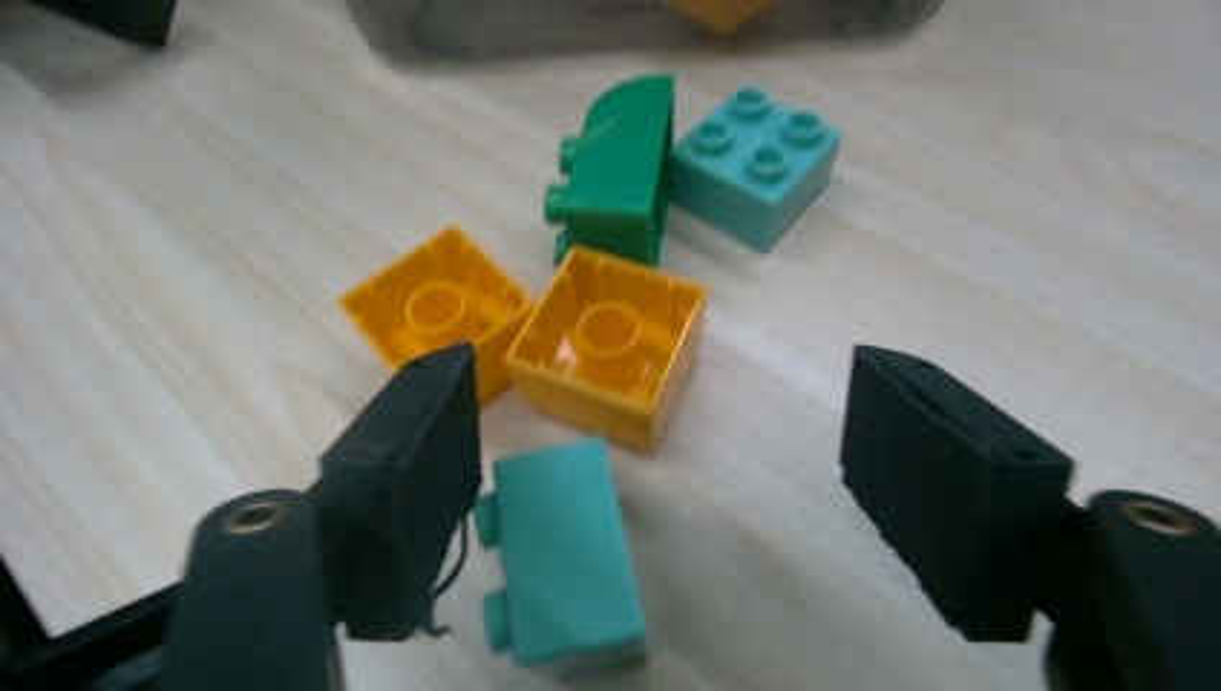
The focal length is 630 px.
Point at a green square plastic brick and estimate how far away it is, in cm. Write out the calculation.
Location: (565, 614)
Opposite edges: (505, 572), (627, 546)
Span in pixels = sqrt((627 - 505)^2 + (572 - 546)^2) = 125 px
True span ≈ 2.1 cm
Distance from the camera = focal length * true span / span in pixels = 630 * 2.1 / 125 = 10.6 cm
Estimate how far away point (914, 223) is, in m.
0.165
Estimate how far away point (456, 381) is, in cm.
8.5
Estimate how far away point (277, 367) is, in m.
0.154
